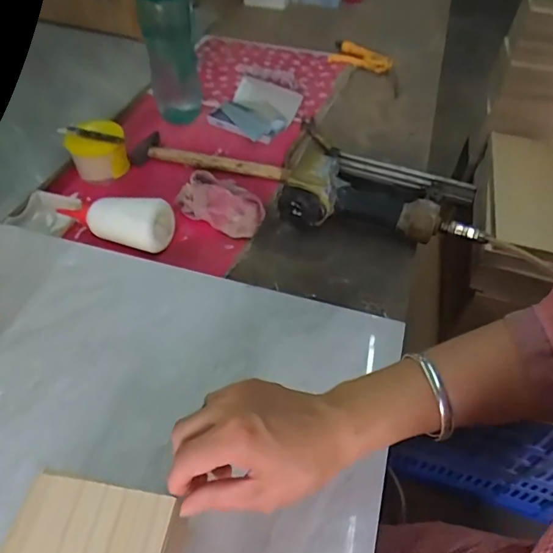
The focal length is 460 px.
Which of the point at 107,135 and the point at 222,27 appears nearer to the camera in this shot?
the point at 107,135

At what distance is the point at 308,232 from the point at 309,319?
14.7 centimetres

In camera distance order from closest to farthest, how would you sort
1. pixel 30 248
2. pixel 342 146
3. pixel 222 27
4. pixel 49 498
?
pixel 49 498
pixel 30 248
pixel 342 146
pixel 222 27

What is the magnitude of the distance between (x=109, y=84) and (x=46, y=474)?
736 millimetres

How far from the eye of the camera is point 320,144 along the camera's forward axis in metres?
0.731

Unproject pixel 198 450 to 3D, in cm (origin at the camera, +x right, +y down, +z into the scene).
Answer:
(-4.9, 11.0, 29.1)

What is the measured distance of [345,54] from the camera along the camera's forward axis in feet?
3.153

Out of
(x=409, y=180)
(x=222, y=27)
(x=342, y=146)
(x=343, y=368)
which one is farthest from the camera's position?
(x=222, y=27)

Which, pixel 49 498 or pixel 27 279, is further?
pixel 27 279

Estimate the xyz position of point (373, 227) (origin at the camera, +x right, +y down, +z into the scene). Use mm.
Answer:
(126, -63, 591)

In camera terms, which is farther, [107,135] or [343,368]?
[107,135]

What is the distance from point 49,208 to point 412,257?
1.635ft

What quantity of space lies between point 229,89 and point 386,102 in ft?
0.962

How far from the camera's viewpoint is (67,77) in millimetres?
895

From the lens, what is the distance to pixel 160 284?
51.3cm

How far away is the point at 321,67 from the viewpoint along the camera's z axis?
3.046 feet

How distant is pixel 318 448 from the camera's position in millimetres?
297

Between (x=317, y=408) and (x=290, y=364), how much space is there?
0.494 feet

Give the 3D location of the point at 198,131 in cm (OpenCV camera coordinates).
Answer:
(-13.1, -24.3, 76.7)

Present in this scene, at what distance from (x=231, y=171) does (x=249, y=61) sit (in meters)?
0.392

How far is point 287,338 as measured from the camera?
477 mm

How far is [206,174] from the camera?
62.8 cm

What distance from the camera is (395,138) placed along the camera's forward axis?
76.8cm
